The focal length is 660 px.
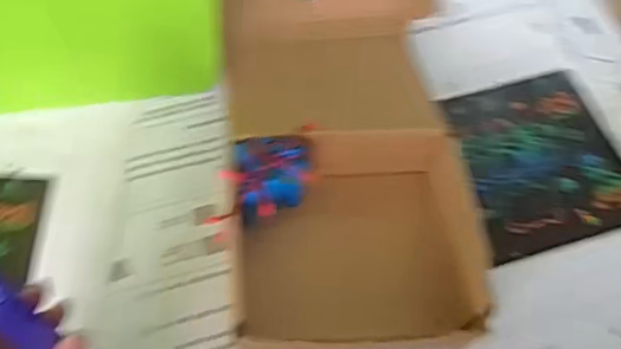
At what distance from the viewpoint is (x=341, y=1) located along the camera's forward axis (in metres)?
0.57

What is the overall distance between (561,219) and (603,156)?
80mm

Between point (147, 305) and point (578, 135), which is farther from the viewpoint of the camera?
point (578, 135)

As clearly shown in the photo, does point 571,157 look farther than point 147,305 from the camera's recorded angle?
Yes

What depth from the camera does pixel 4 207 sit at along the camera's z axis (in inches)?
18.70

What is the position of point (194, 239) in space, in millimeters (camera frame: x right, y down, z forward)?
(-86, 48, 482)

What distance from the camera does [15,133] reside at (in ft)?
1.68

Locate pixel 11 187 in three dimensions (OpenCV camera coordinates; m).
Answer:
(-0.231, 0.010, 0.488)

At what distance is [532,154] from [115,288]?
343mm

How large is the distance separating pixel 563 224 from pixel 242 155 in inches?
9.72

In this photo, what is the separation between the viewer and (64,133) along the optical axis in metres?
0.52

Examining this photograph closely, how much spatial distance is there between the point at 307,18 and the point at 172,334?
290mm

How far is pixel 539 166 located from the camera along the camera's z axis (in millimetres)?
548

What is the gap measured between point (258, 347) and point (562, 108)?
0.32m

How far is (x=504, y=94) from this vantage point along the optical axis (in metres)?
0.57

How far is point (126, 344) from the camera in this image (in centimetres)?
44.2

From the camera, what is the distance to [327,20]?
0.57 meters

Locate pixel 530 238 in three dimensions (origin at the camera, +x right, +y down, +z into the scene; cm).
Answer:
(16.0, 4.6, 50.8)

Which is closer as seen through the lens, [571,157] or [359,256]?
[359,256]

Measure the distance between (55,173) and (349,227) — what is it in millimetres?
230

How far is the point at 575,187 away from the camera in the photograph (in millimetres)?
535
